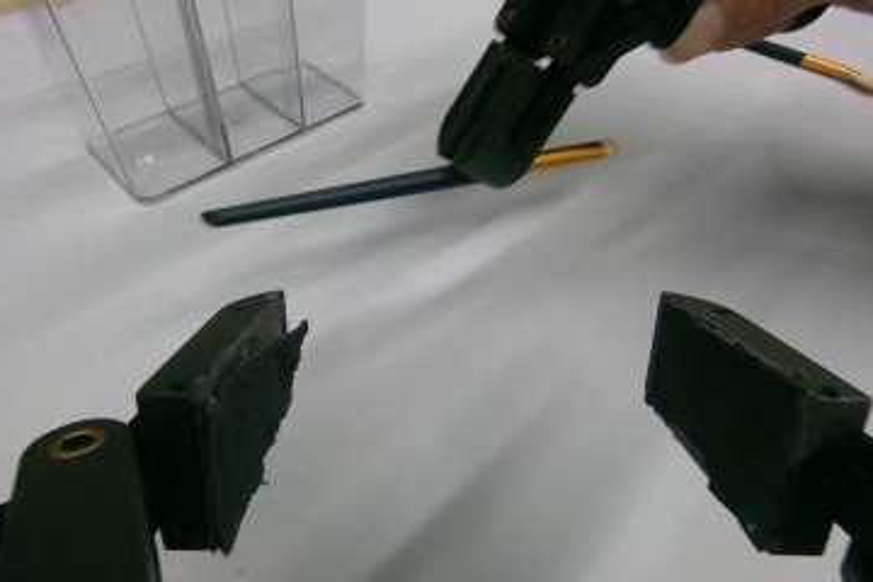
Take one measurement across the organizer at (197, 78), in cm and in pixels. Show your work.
Physical size ≈ 13.0 cm
Edges: (69, 100), (360, 100)
Size in the image = 360 - 69 = 291 px
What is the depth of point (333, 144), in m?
0.261
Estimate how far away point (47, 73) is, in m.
0.282
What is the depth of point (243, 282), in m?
0.202
